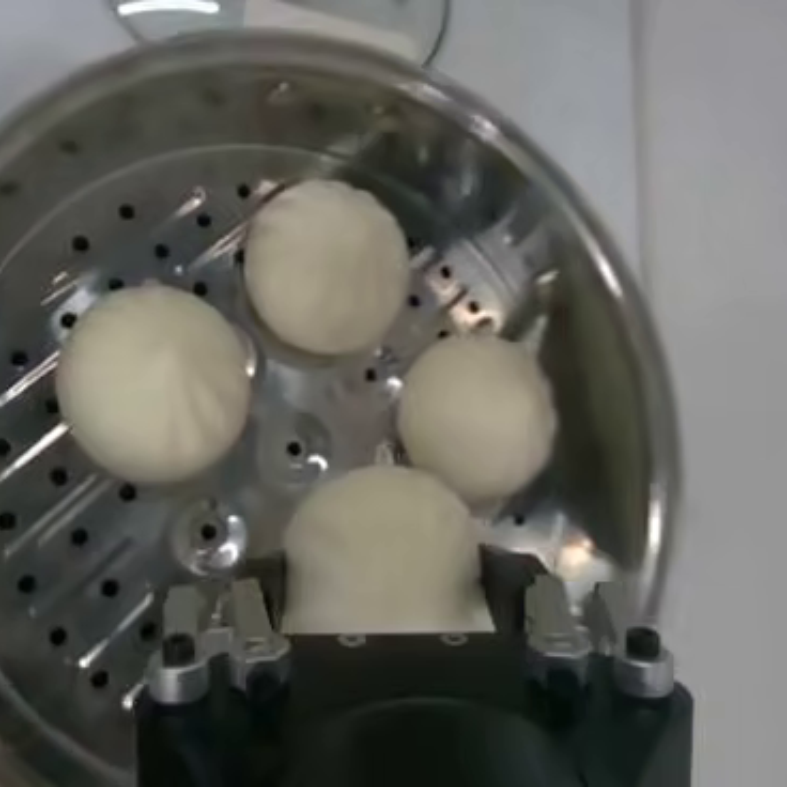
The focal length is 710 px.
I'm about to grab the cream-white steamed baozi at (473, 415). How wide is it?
6.8 cm.

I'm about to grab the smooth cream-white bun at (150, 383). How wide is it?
6.7 cm.

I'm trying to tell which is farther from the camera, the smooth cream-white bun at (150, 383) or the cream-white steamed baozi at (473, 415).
The cream-white steamed baozi.

